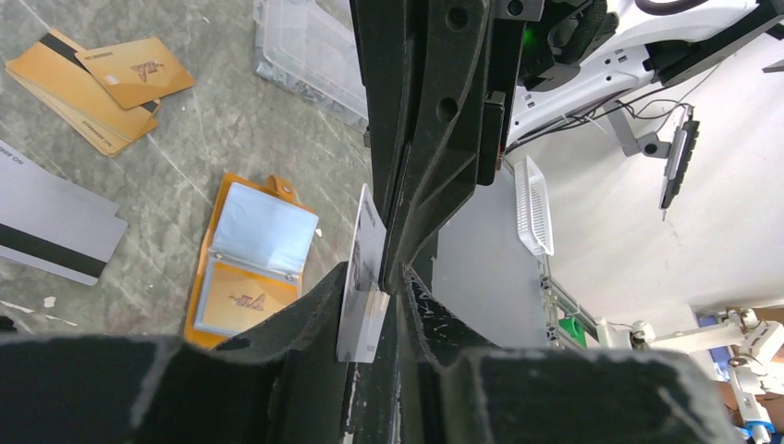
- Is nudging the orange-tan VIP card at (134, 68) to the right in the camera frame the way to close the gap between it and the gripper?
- yes
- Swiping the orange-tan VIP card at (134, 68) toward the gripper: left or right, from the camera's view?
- right
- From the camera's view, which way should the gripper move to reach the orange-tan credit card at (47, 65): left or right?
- left
